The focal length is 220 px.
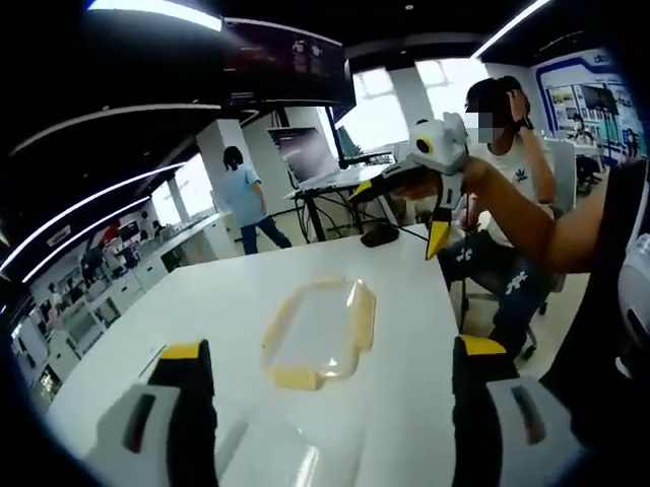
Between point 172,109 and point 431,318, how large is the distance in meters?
3.909

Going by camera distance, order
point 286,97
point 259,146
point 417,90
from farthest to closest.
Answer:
point 259,146 → point 417,90 → point 286,97

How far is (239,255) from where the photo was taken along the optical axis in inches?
132.26

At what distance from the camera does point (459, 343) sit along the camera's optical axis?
3.40 inches

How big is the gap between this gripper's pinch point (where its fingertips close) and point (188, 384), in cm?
8.6

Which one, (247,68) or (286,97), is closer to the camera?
(247,68)

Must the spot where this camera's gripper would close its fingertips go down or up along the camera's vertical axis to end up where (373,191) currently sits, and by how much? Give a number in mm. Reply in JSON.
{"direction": "up", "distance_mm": 132}

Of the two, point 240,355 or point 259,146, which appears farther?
point 259,146

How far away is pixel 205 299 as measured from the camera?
509 millimetres

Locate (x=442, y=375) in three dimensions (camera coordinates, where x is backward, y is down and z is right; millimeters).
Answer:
(-174, 143, 121)

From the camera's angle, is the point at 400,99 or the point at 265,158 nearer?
the point at 400,99

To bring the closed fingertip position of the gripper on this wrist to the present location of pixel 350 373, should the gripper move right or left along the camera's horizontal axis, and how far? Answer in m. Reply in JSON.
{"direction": "right", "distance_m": 0.027}

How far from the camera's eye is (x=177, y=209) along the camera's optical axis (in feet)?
16.288

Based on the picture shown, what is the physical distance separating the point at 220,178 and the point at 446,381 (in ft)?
15.042

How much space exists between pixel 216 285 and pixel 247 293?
17.9 centimetres

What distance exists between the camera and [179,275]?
0.810 m

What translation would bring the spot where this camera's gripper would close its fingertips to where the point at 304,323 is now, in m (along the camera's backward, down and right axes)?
(-0.203, 0.079, -0.039)

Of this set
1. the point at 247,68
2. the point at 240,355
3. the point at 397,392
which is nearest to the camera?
the point at 397,392

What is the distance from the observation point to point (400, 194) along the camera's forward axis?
34.1cm

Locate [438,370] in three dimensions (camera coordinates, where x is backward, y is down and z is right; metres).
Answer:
(-0.182, 0.141, 0.119)

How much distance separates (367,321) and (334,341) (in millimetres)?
54

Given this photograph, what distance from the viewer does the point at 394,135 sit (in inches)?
152.51

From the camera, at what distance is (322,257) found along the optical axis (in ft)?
1.776

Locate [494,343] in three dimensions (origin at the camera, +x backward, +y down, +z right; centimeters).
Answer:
(-7.1, 4.8, 7.8)

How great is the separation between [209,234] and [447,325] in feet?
9.696

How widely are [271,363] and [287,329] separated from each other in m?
0.072

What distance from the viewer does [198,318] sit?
0.432m
